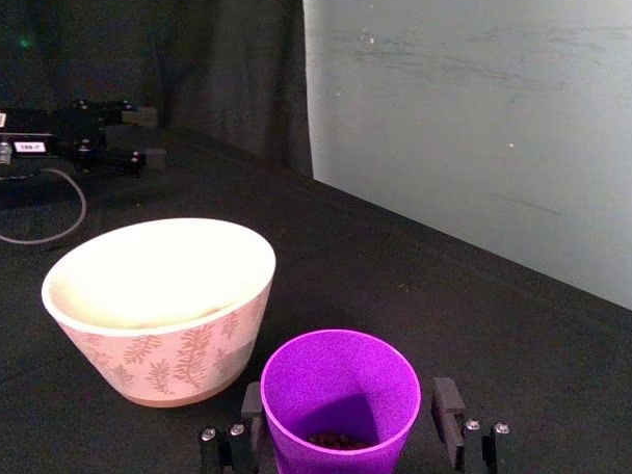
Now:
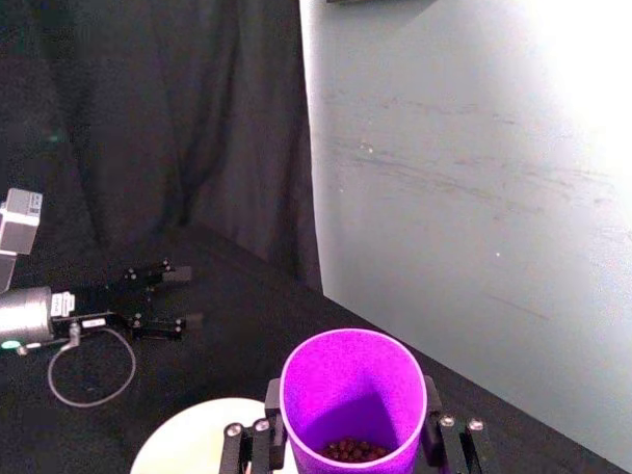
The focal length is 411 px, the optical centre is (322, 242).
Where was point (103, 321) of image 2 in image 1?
[42, 147]
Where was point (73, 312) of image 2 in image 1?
[2, 128]
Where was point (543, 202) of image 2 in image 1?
[567, 74]
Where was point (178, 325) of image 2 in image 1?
[134, 156]
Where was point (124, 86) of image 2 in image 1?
out of view
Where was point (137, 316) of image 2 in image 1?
[85, 141]
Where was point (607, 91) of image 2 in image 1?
out of view
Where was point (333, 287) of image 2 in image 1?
hidden
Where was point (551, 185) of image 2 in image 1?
[579, 51]
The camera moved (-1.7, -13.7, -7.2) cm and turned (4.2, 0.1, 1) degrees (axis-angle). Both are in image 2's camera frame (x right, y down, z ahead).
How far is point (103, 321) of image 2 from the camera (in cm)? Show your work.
Match in image 1: (42, 147)
Lens distortion: small
With the camera's turn undone = (42, 147) rotated by (-4.2, -0.1, -1) degrees = (43, 183)
Shift in y = 183 - 321 = -138 px
Pixels from centre = 183 - 242 = -59 px
Depth = (focal length * move down - pixels from centre * move ahead) / shift = (411 * (-13.7) - (-59) * (-7.2)) / (-138) = (-5630.7 - 424.8) / (-138) = -6055.5 / (-138) = 43.9 cm
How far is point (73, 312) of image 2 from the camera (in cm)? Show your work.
Match in image 1: (2, 128)
Lens distortion: small
With the camera's turn undone = (2, 128) rotated by (-4.2, -0.1, -1) degrees = (5, 165)
Shift in y = 165 - 312 = -147 px
Pixels from centre = 165 - 242 = -77 px
Depth = (focal length * move down - pixels from centre * move ahead) / shift = (411 * (-13.7) - (-77) * (-7.2)) / (-147) = (-5630.7 - 554.4) / (-147) = -6185.1 / (-147) = 42.1 cm
